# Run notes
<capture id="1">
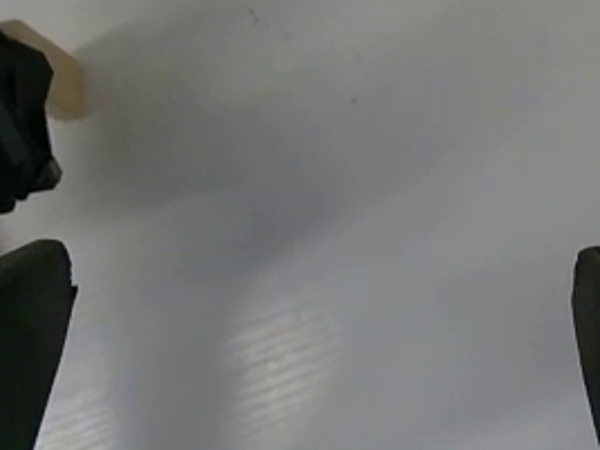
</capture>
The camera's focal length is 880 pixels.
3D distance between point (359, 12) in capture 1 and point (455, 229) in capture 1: 114 millimeters
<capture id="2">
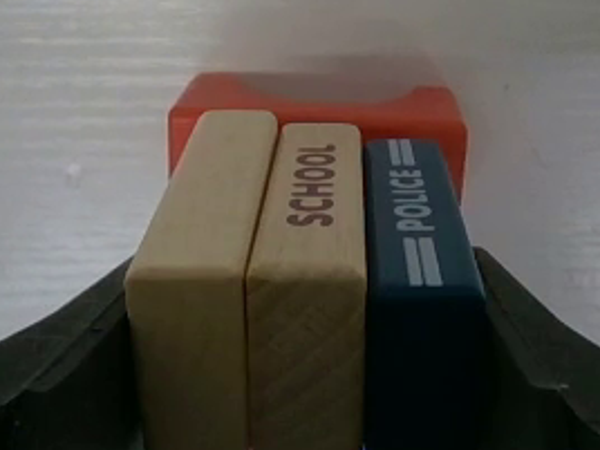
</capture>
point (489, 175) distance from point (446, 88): 24 millimeters
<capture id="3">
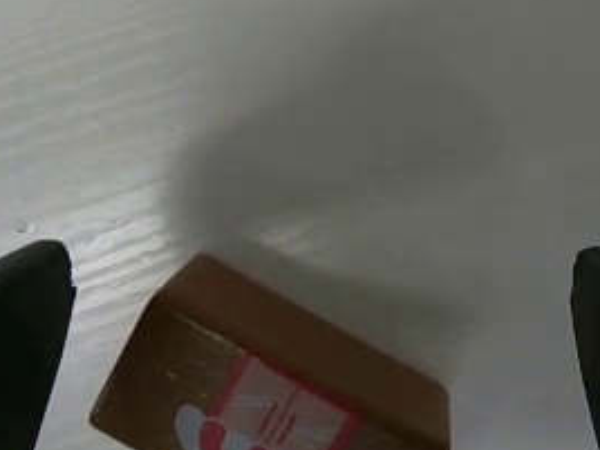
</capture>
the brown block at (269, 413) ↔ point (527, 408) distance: 57 millimeters
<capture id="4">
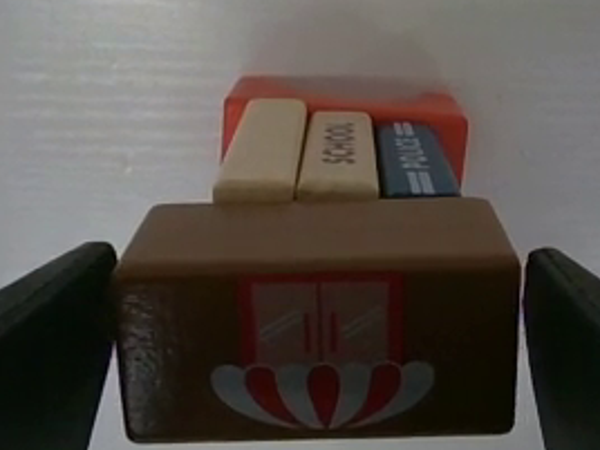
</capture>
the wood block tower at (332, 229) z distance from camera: 137 millimeters
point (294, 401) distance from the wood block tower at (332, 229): 26 millimeters
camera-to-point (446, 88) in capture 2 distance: 196 millimeters
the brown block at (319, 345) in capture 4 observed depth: 130 millimeters
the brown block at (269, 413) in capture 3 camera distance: 159 millimeters
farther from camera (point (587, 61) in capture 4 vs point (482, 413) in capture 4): Point (587, 61) in capture 4
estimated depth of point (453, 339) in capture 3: 181 millimeters
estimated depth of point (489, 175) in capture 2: 205 millimeters
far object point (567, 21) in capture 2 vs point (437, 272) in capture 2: Point (567, 21) in capture 2
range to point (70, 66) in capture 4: 238 millimeters
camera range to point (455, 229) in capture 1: 393 millimeters
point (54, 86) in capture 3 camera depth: 184 millimeters
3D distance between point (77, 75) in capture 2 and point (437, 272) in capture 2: 119 millimeters
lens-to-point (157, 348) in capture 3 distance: 159 millimeters
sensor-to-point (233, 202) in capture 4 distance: 153 millimeters
